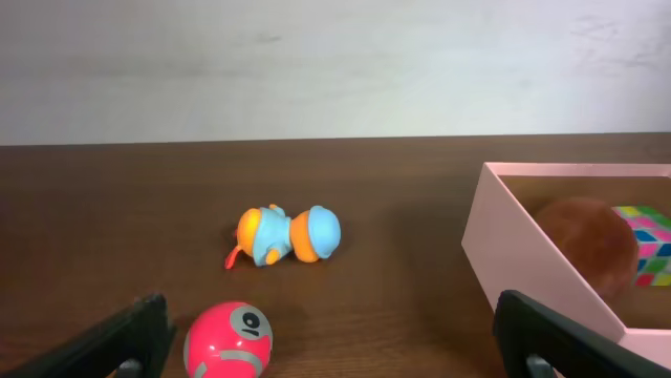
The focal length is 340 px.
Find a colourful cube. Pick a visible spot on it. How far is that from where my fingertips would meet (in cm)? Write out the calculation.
Where the fingertips would meet: pixel (333, 310), depth ~ 9.5 cm
Colourful cube: pixel (648, 222), depth ~ 32.6 cm
Ahead = object depth - fingertip depth = 32.6 - 9.5 = 23.1 cm
Right of the fingertips ~ 30.3 cm
Down from the fingertips ~ -0.3 cm
Straight-line distance = sqrt(ahead**2 + right**2 + down**2) = sqrt(23.1**2 + 30.3**2 + (-0.3)**2) = 38.1 cm
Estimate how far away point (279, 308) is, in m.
0.302
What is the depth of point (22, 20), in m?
0.491
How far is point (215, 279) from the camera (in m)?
0.329
